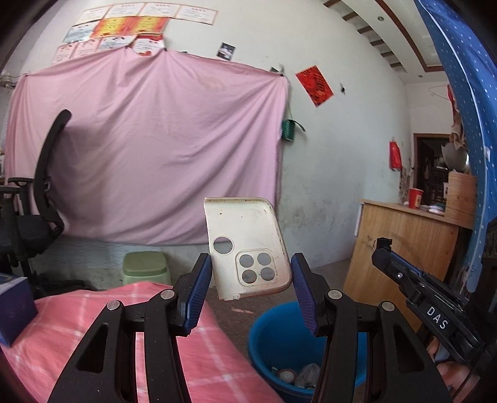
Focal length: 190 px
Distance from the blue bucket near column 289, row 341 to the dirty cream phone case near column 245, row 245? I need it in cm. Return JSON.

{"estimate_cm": 43.6}

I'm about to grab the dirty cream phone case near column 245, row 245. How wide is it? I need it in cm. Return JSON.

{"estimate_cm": 5.0}

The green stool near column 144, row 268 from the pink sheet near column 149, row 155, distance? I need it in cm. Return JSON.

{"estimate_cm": 57.0}

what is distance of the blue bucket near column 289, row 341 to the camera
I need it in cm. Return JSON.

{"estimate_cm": 40.1}

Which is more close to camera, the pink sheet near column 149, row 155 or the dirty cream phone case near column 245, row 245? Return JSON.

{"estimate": "dirty cream phone case"}

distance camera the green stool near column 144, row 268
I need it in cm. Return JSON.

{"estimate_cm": 76.6}

